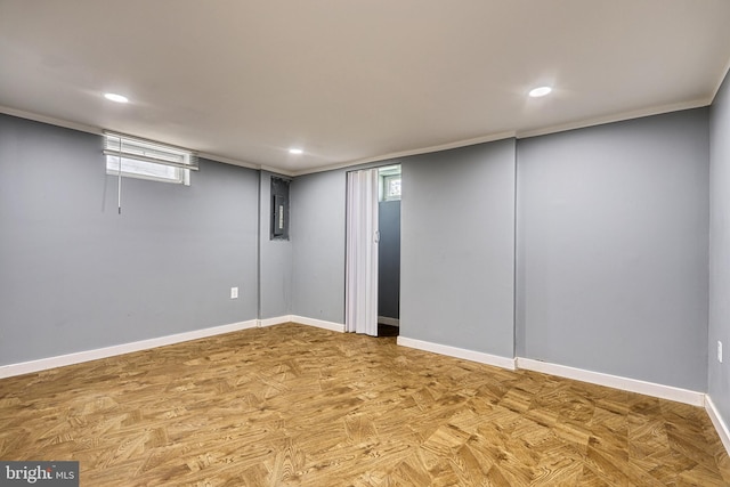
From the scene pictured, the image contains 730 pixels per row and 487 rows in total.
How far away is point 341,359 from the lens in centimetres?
347

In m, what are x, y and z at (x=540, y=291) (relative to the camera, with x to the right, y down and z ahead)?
(1.60, 0.44, 3.22)

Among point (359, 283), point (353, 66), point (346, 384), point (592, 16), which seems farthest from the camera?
point (359, 283)

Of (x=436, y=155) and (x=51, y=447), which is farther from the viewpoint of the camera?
(x=436, y=155)

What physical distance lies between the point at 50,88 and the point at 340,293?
11.2ft

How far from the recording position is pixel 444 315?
3723mm

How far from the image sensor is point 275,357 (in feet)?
11.5

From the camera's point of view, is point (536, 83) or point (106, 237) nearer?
point (536, 83)

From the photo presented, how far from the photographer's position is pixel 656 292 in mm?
2691

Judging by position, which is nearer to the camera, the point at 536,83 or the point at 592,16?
the point at 592,16

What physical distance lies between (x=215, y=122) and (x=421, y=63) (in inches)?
78.2

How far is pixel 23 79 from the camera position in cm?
235

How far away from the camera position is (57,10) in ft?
5.47

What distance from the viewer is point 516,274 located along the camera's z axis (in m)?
3.33

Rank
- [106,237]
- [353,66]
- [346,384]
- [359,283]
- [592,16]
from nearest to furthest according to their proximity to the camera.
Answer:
[592,16]
[353,66]
[346,384]
[106,237]
[359,283]

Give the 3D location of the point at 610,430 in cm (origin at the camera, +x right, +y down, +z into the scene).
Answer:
(149, 114, 214)

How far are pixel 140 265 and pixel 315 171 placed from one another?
245 centimetres

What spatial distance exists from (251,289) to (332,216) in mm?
1481

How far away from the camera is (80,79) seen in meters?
2.35

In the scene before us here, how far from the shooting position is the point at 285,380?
9.58 feet

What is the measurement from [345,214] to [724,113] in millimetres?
3585

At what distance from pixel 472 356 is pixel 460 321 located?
0.36 meters

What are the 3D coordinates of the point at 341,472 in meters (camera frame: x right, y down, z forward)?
(-0.11, 1.12, 1.72)
